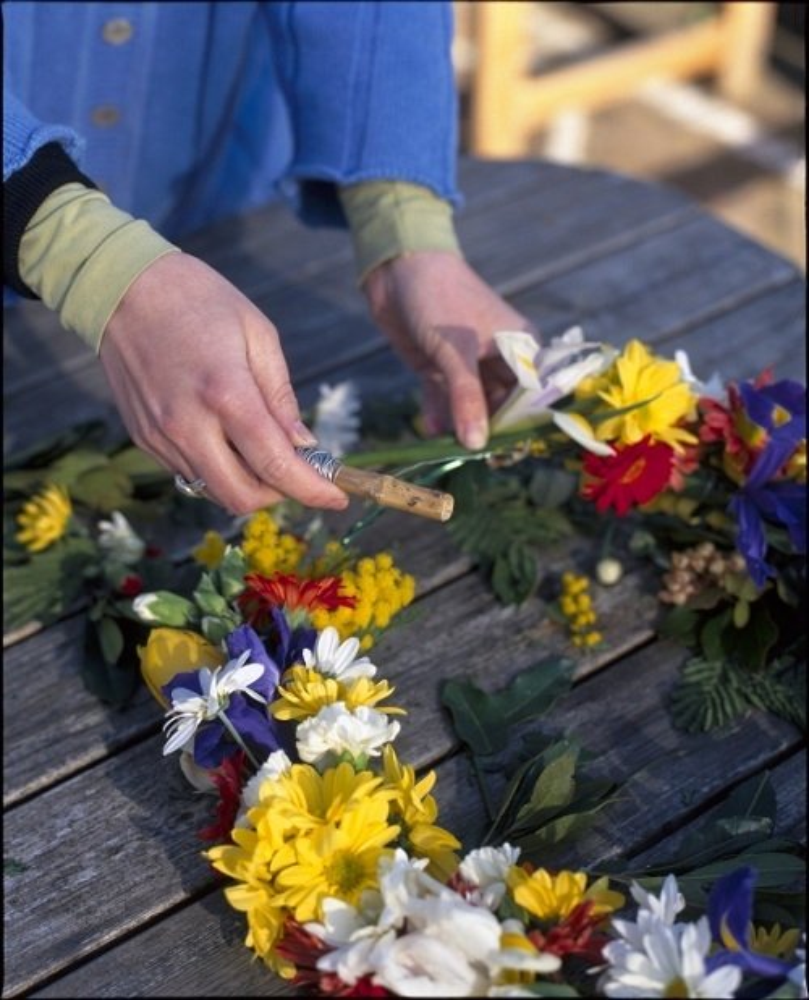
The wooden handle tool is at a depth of 114.9 cm.
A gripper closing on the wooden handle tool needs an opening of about 1.7 cm.
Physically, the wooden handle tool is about 9.0 cm in length.
